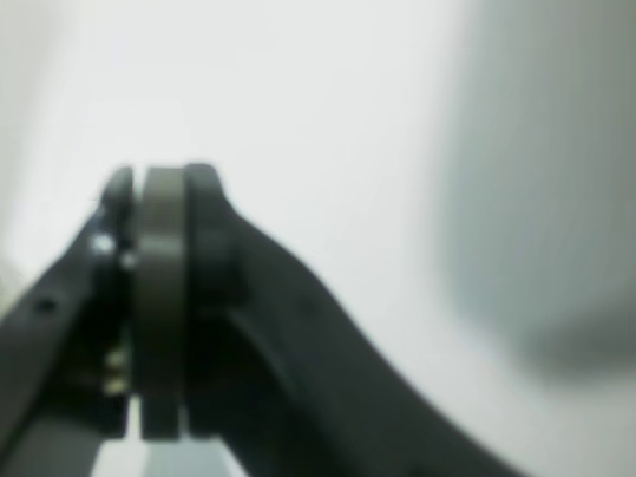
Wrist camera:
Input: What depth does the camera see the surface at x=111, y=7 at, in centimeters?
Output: Looks like 22.6 cm.
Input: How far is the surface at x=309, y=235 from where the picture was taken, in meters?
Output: 0.189 m, roughly.
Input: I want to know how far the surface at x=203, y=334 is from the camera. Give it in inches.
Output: Roughly 3.6 in from the viewpoint.
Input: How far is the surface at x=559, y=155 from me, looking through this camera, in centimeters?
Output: 17.4 cm, roughly.
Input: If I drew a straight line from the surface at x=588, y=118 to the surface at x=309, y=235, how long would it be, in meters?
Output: approx 0.073 m
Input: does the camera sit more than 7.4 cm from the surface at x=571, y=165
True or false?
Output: true
